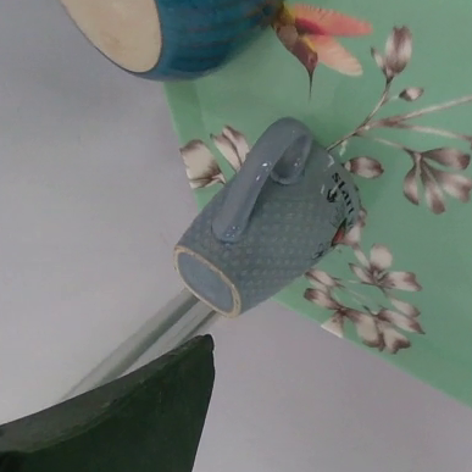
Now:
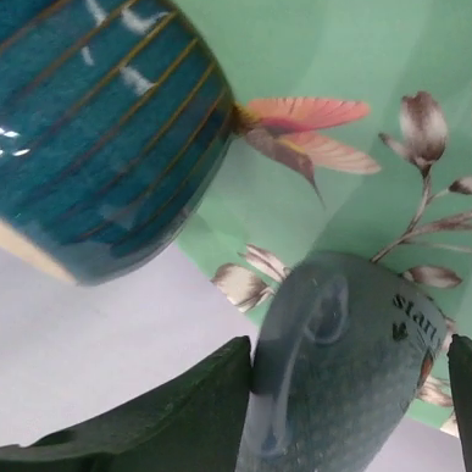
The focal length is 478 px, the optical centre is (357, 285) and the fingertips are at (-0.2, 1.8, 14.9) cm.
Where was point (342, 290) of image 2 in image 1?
[306, 146]
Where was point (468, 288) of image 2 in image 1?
[386, 179]
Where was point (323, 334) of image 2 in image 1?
[283, 177]
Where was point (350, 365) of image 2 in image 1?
[296, 203]
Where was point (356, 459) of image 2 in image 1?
[282, 268]
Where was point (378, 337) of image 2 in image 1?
[318, 193]
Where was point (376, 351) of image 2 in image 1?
[314, 201]
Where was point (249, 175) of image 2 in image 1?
[261, 63]
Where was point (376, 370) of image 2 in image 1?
[311, 212]
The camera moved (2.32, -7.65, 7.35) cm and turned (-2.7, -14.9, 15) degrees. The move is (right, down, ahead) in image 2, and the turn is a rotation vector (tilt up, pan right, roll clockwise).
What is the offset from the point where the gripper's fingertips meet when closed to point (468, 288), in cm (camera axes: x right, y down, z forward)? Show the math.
In image 1: (386, 179)
Lens distortion: small
With the camera's turn undone = (386, 179) rotated by (2.7, 14.9, -15) degrees = (481, 129)
Parallax in y = 129 - 288 = -159 px
Pixels from centre = 129 - 285 = -156 px
Depth = (focal length * move down - pixels from centre * move ahead) / parallax = (478 * (-7.65) - (-156) * 7.35) / (-159) = (-3656.7 - (-1146.6)) / (-159) = -2510.1 / (-159) = 15.8 cm
Right of the camera = (x - centre x) * depth / focal length = (468 - 357) * 15.8 / 478 = 3.7 cm
Down from the camera = (y - centre y) * depth / focal length = (288 - 285) * 15.8 / 478 = 0.1 cm
From the fingertips = (right, down, depth) - fingertips = (3.7, 0.1, 15.8) - (-0.2, 1.8, 14.9) = (3.9, -1.7, 0.9) cm
Would closing now pinch that exact spot? no
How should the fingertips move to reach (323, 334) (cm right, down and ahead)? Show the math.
In image 1: (283, 177)
Lens distortion: small
With the camera's turn undone = (283, 177) rotated by (2.7, 14.9, -15) degrees = (378, 162)
Parallax in y = 162 - 334 = -172 px
Pixels from centre = 162 - 285 = -123 px
Depth = (focal length * move down - pixels from centre * move ahead) / parallax = (478 * (-7.65) - (-123) * 7.35) / (-172) = (-3656.7 - (-904.05)) / (-172) = -2752.65 / (-172) = 16.0 cm
Right of the camera = (x - centre x) * depth / focal length = (323 - 357) * 16.0 / 478 = -1.1 cm
Down from the camera = (y - centre y) * depth / focal length = (334 - 285) * 16.0 / 478 = 1.6 cm
From the fingertips = (right, down, depth) - fingertips = (-1.1, 1.6, 16.0) - (-0.2, 1.8, 14.9) = (-0.9, -0.2, 1.1) cm
Would closing now pinch that exact spot? maybe
